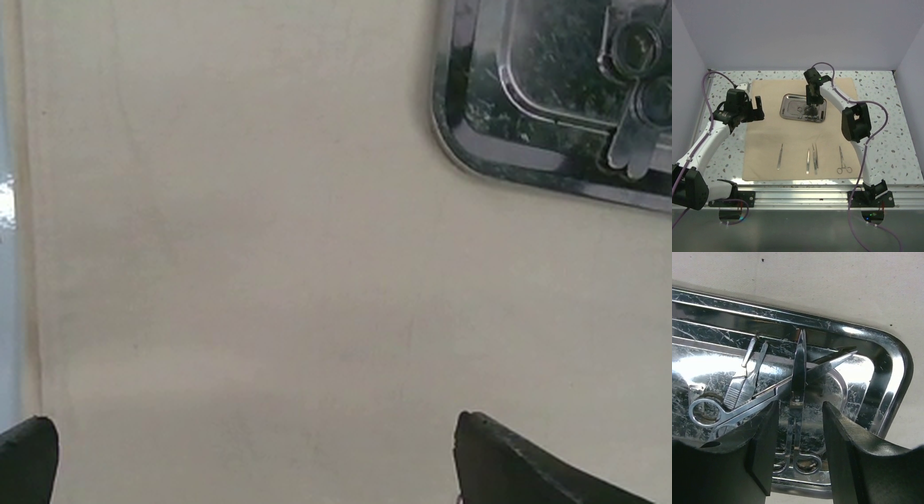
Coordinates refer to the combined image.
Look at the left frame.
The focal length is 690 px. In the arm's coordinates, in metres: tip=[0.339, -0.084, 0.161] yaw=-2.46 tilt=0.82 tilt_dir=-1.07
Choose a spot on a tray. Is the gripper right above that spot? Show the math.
Tray: pixel (479, 90)
Where the gripper would land: (205, 353)
Gap right in the picture ≈ 0.124 m
Gap up in the picture ≈ 0.117 m
Picture right, in the arm's axes = (cos(yaw), sin(yaw)) = (cos(-2.46), sin(-2.46)) = (-0.777, -0.630)
Picture up, in the arm's axes = (-sin(yaw), cos(yaw)) = (0.630, -0.777)
Move = gap right · picture right + gap up · picture up = 0.124 · (-0.777, -0.630) + 0.117 · (0.630, -0.777) = (-0.023, -0.169) m
New position = tip + move = (0.339, -0.084) + (-0.023, -0.169) = (0.316, -0.253) m
Length of the move = √((-0.023)² + (-0.169)²) = 0.171 m
Lined up (within 0.02 m)? 0.171 ≥ 0.02, so no
